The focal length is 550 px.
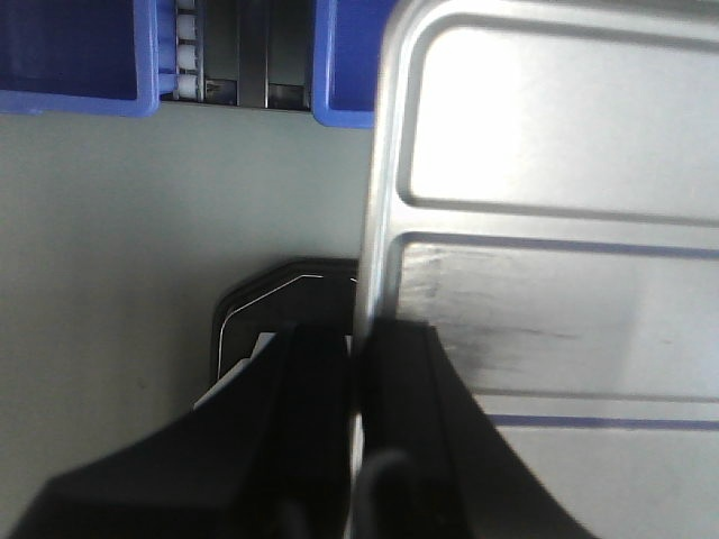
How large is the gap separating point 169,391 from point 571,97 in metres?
0.989

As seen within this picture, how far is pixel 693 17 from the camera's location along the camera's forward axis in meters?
0.116

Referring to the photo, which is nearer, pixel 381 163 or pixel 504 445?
pixel 504 445

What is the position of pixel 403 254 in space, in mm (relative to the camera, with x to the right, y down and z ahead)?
(12, 2, 120)

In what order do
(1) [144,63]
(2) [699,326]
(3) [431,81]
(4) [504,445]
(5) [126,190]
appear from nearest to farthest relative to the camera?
(4) [504,445]
(3) [431,81]
(2) [699,326]
(1) [144,63]
(5) [126,190]

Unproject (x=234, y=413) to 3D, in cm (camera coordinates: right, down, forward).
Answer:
(-1.6, 2.4, 7.9)

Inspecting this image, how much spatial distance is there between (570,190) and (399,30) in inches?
1.97

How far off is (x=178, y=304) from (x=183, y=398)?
0.626 feet

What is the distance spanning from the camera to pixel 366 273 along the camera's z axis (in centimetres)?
11.7

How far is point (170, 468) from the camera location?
0.062m

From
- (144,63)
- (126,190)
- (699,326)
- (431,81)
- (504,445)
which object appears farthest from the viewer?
(126,190)

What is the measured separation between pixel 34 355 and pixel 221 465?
3.402 ft

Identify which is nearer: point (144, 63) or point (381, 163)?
point (381, 163)

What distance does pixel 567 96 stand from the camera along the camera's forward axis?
4.56 inches

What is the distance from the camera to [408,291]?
0.122 meters

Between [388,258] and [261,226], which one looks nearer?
[388,258]

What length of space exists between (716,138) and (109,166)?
0.915 metres

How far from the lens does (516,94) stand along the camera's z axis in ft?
0.376

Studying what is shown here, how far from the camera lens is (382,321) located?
0.387 feet

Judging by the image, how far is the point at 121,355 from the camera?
95.0 cm

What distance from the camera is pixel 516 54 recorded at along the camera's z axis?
11.3cm

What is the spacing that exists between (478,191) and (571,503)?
89 mm

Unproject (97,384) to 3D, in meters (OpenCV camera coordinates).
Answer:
(-0.429, 0.242, 0.957)
